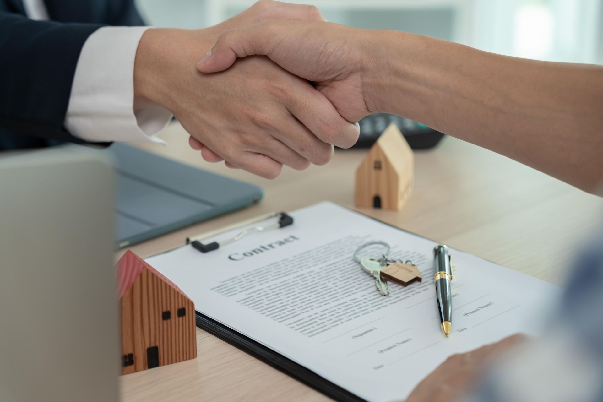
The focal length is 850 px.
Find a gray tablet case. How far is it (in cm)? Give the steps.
Location: (169, 194)
Opposite edges: (117, 193), (261, 197)
Size in pixels = sqrt((261 - 117)^2 + (197 - 193)^2) = 144 px
Physical size ≈ 16.5 cm
Depth = focal length * physical size / size in pixels = 850 * 16.5 / 144 = 97.4 cm
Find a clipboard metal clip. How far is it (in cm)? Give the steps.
Location: (218, 245)
Opposite edges: (187, 243), (292, 218)
Size in pixels = sqrt((292 - 187)^2 + (243 - 218)^2) = 108 px
Physical size ≈ 10.8 cm
Depth = focal length * physical size / size in pixels = 850 * 10.8 / 108 = 85.0 cm
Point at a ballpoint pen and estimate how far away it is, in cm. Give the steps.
Location: (443, 286)
Opposite edges: (439, 244), (447, 335)
Size in pixels = sqrt((447 - 439)^2 + (335 - 244)^2) = 91 px
Physical size ≈ 8.1 cm
Depth = focal length * physical size / size in pixels = 850 * 8.1 / 91 = 75.7 cm
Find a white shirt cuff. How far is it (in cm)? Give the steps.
Location: (110, 90)
Opposite edges: (104, 26), (116, 140)
Size in pixels = sqrt((116 - 104)^2 + (140 - 26)^2) = 115 px
Physical size ≈ 12.7 cm
Depth = focal length * physical size / size in pixels = 850 * 12.7 / 115 = 93.9 cm
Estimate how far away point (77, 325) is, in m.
0.522
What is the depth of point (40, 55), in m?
0.934
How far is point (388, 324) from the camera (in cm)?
71.3
